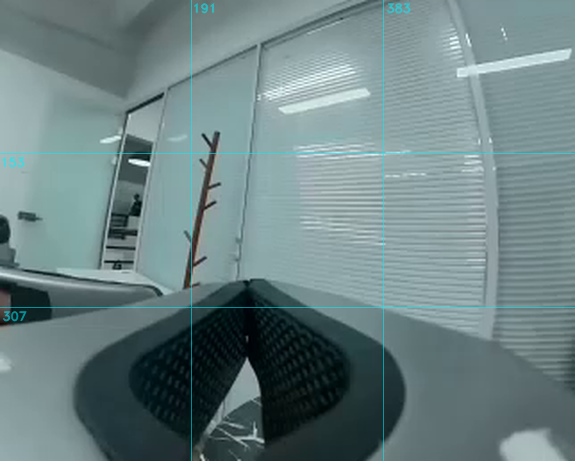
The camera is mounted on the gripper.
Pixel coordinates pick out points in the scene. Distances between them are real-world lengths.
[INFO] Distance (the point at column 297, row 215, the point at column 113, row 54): 11.5 ft
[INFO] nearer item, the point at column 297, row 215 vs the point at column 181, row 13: The point at column 297, row 215
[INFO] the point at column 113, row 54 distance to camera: 8.7 ft
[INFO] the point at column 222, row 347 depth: 0.3 ft
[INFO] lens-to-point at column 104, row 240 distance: 10.2 ft
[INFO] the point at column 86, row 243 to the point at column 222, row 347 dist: 12.4 ft
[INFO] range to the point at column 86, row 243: 9.6 ft
